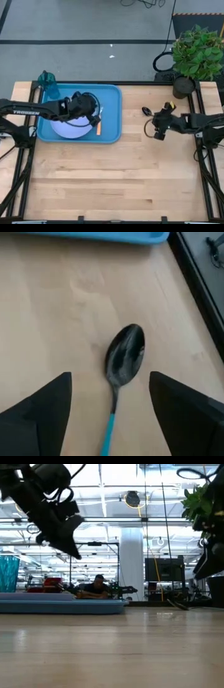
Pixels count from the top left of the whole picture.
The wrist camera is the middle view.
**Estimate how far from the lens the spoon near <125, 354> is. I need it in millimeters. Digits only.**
188

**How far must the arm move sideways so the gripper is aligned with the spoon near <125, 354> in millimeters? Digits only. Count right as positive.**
+22

